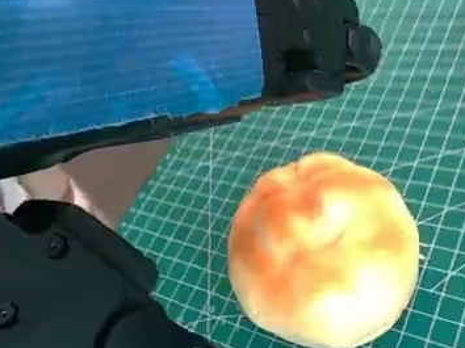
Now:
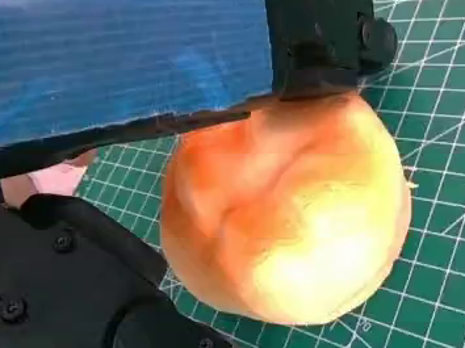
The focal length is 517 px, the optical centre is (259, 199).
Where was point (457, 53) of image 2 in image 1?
[442, 159]
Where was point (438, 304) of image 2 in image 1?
[428, 340]
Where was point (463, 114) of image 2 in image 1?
[445, 205]
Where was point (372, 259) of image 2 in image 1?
[389, 303]
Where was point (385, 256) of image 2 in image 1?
[397, 302]
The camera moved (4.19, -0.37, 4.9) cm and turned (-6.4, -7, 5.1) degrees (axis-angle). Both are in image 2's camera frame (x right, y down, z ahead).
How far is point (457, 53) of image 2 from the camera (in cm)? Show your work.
Same point in image 1: (442, 159)
Lens distortion: small
With the camera's turn undone = (442, 159) rotated by (6.4, 7, -5.1) degrees = (513, 76)
Parallax in x = 513 - 457 = 56 px
Pixels from centre = 513 - 259 = 254 px
Depth = (focal length · move right - pixels from centre · move ahead) / parallax = (517 · 4.19 - 254 · 4.9) / 56 = (2166.23 - 1244.6) / 56 = 921.63 / 56 = 16.5 cm
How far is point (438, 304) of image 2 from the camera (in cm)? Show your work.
Same point in image 1: (428, 340)
Lens distortion: small
With the camera's turn undone = (428, 340) rotated by (6.4, 7, -5.1) degrees = (506, 266)
Parallax in x = 506 - 438 = 68 px
Pixels from centre = 506 - 259 = 247 px
Depth = (focal length · move right - pixels from centre · move ahead) / parallax = (517 · 4.19 - 247 · 4.9) / 68 = (2166.23 - 1210.3) / 68 = 955.93 / 68 = 14.1 cm
